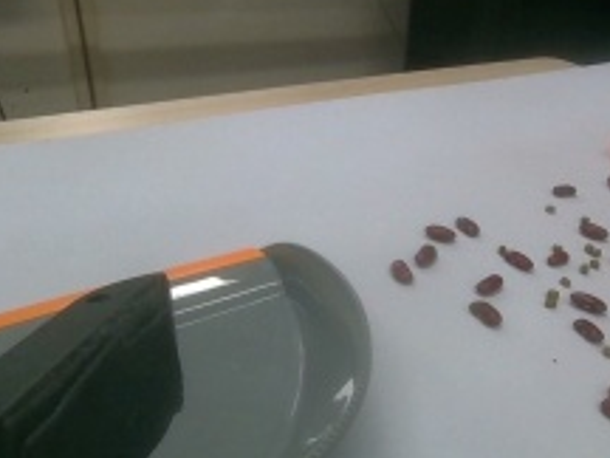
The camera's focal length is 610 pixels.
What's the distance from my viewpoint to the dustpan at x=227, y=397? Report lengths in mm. 213mm.
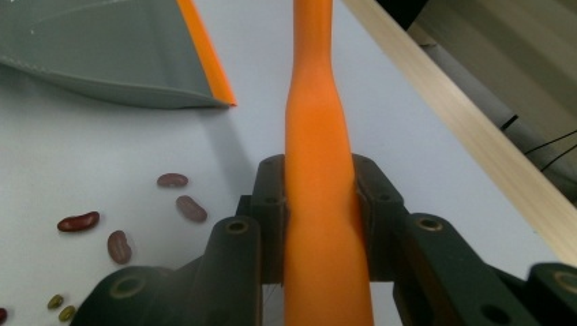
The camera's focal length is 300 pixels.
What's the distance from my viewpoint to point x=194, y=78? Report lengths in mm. 203mm.
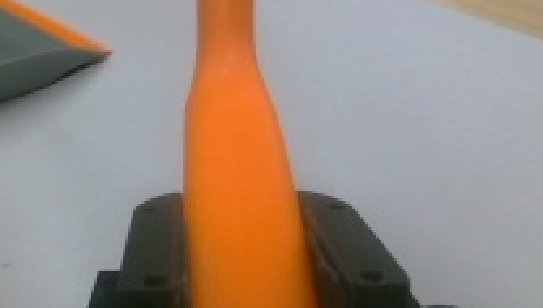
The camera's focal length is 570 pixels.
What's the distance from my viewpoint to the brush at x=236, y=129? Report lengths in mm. 97mm.
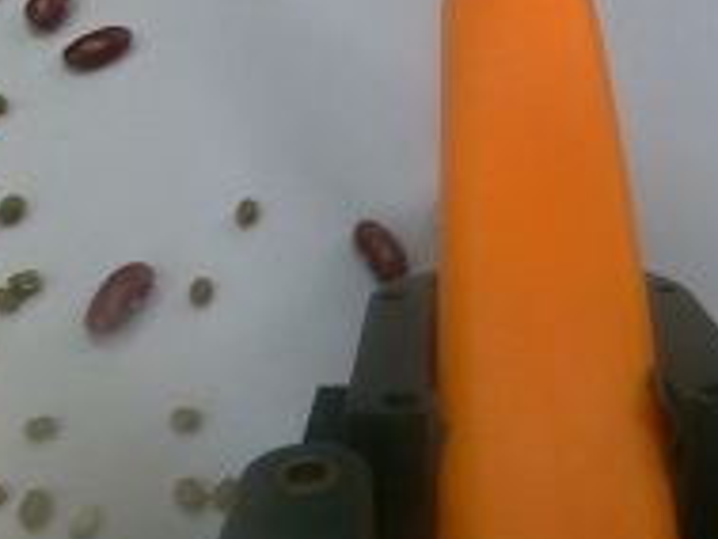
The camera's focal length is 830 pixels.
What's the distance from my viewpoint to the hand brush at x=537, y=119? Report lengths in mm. 81mm.
